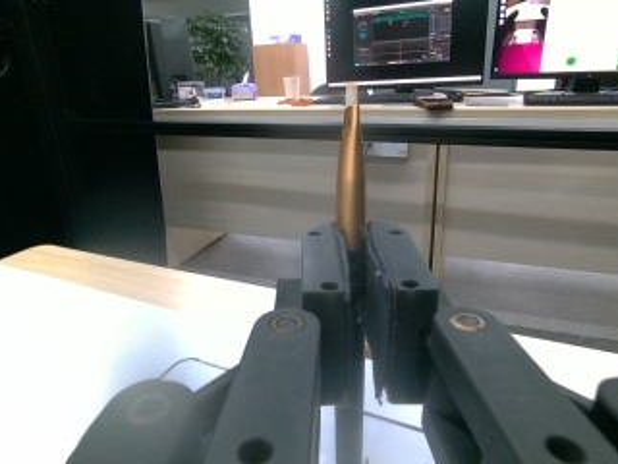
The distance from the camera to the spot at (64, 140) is 5 ft.
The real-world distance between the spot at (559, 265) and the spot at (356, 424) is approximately 5 ft.
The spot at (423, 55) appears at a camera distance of 5 ft.
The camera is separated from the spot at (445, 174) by 4 ft.
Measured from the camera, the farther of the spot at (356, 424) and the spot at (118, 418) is the spot at (356, 424).
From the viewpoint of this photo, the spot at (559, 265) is 4 ft away.
